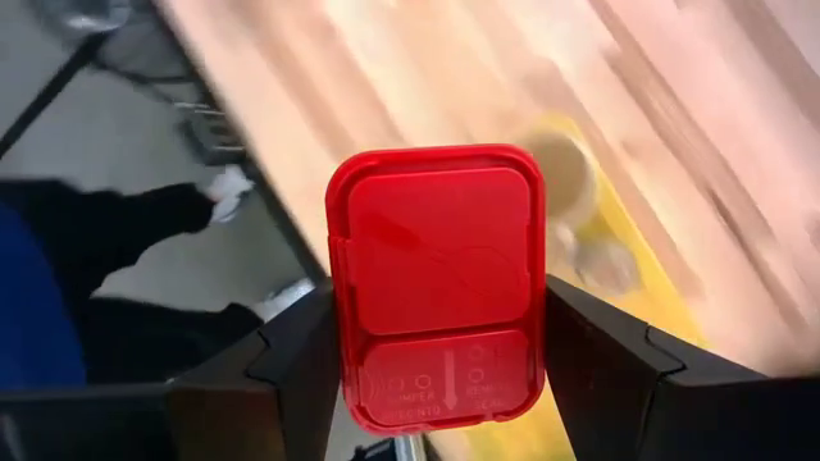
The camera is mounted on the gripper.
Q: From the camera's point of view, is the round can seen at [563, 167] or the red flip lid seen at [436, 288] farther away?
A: round can
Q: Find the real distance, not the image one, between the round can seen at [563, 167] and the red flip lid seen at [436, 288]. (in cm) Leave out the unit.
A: 17.3
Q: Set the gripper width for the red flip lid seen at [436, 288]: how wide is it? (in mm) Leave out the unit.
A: 46
